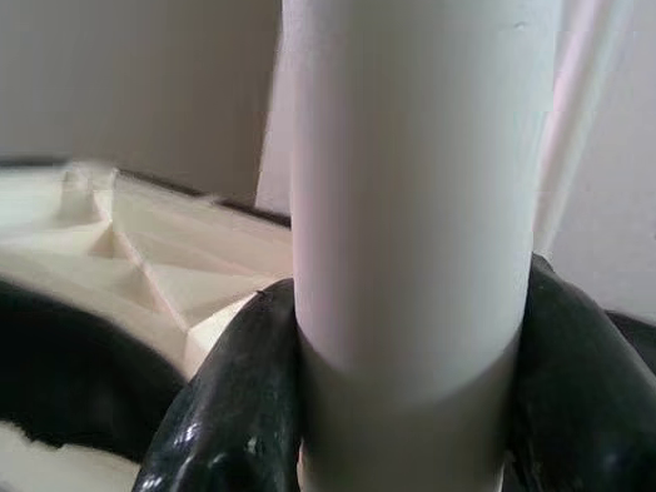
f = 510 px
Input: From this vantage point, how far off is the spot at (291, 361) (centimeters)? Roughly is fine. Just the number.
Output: 7
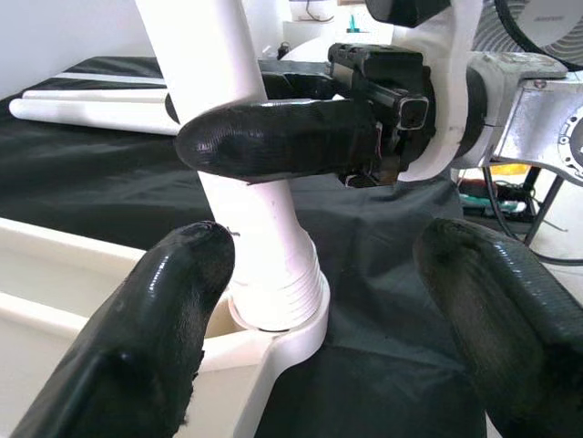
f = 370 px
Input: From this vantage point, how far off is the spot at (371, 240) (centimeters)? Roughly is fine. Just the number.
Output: 29
